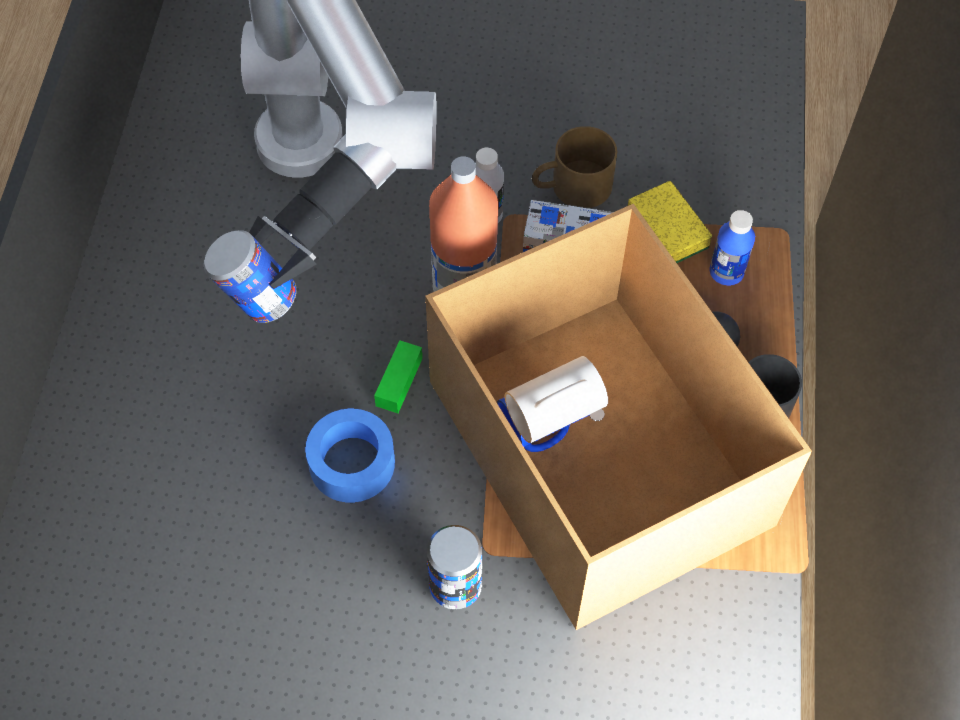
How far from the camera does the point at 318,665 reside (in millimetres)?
1738

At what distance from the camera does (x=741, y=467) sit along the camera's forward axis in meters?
1.838

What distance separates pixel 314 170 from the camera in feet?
6.884

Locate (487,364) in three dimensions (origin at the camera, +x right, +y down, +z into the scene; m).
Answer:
(0.010, 0.006, 1.944)

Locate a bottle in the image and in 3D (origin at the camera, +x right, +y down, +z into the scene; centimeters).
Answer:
(462,225), at (-2.2, -16.9, 177.3)

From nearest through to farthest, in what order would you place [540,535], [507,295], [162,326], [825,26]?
[540,535] < [507,295] < [162,326] < [825,26]

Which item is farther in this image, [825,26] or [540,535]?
[825,26]

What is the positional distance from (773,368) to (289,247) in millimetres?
709

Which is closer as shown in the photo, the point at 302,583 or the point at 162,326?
the point at 302,583

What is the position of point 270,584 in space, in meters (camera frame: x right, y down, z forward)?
(-0.266, 0.285, 1.790)

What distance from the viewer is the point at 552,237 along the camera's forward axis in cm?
196.0

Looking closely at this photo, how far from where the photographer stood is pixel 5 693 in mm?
1719

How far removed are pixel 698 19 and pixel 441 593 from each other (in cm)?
106.9

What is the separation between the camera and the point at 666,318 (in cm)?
185.8

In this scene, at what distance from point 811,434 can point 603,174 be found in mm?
819

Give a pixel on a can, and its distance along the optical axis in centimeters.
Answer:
(248, 276), 173.5 centimeters

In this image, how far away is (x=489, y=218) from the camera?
178.4cm

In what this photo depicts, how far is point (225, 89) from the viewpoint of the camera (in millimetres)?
2193

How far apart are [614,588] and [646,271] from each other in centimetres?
42.5
